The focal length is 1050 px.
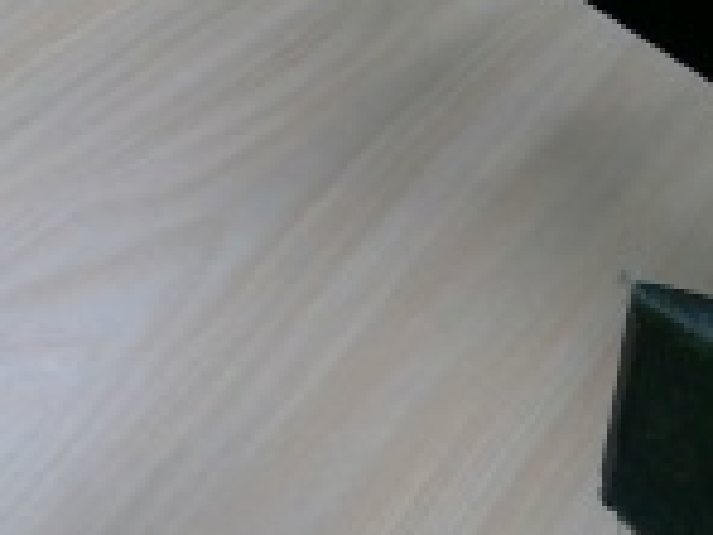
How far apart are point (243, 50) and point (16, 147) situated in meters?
0.092

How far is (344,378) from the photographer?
0.909ft

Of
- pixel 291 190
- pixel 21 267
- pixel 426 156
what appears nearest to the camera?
pixel 21 267

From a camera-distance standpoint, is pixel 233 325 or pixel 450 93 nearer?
pixel 233 325

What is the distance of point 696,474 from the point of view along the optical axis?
0.307 ft

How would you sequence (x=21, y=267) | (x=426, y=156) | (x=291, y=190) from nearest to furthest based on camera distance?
(x=21, y=267)
(x=291, y=190)
(x=426, y=156)

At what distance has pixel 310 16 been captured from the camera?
0.371m

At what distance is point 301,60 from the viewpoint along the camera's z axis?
13.94 inches

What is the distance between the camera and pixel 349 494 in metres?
0.256

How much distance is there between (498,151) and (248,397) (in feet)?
0.462

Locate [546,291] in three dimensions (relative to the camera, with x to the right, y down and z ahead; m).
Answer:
(0.055, 0.007, 0.326)

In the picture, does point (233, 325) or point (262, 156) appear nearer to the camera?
point (233, 325)

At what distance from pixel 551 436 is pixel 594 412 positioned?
1.9cm

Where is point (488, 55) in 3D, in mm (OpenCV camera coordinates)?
(46, -76, 393)

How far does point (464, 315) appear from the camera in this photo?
307mm

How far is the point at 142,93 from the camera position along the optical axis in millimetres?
317

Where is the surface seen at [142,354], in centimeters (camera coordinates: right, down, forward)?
(-5.4, 2.2, 25.8)

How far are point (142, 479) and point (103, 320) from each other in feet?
0.147

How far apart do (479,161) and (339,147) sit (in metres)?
0.049

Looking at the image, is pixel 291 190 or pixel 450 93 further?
pixel 450 93

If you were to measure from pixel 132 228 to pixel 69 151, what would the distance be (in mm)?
32

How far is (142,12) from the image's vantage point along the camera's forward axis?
0.341 m

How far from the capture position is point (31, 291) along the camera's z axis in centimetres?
25.7
